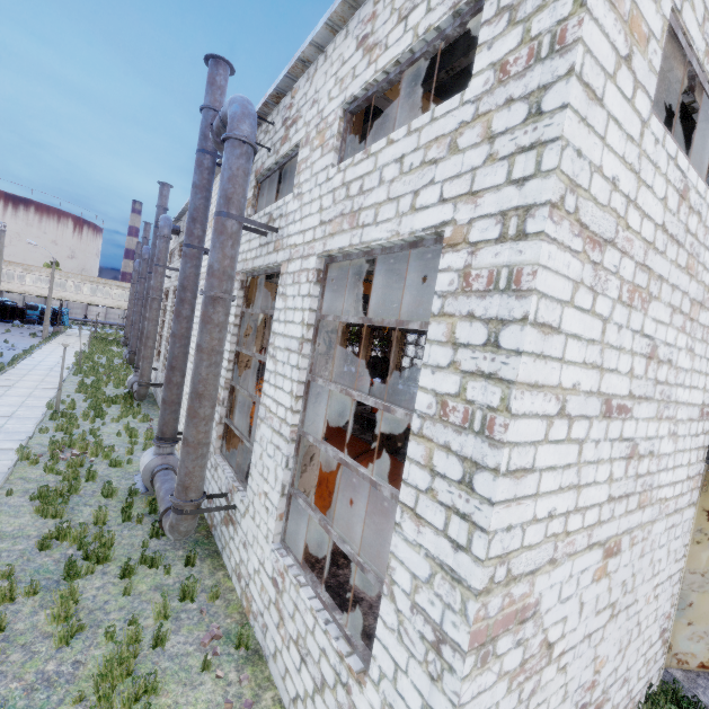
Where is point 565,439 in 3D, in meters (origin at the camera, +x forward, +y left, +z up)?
(3.55, -2.08, -0.83)

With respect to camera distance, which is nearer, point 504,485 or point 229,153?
point 504,485

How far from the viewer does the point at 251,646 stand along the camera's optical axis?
6.36 meters

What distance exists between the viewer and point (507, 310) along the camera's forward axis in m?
3.11

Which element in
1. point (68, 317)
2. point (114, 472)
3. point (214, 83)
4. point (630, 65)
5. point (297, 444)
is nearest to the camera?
point (630, 65)

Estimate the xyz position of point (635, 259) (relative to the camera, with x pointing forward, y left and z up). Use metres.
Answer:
(3.91, -3.04, 1.03)

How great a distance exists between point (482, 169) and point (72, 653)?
894 cm

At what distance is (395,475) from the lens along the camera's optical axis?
8780 millimetres

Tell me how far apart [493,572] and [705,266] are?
17.8 feet

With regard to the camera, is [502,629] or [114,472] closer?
[502,629]

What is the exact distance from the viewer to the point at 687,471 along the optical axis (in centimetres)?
607

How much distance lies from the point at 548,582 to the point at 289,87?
33.3 feet

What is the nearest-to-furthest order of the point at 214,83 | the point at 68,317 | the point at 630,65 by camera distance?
the point at 630,65 → the point at 214,83 → the point at 68,317

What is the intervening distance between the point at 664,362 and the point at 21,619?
10.8 m

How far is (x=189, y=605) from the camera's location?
7.01 metres

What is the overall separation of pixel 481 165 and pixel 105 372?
30224 mm

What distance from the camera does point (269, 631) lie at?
6117 millimetres

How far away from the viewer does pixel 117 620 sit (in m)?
6.43

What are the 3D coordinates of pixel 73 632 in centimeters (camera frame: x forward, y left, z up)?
(595, 462, -459)

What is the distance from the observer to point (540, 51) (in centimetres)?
312

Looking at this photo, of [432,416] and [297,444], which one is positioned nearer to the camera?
[432,416]

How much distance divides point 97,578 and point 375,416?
1612 cm

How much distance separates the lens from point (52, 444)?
1263cm
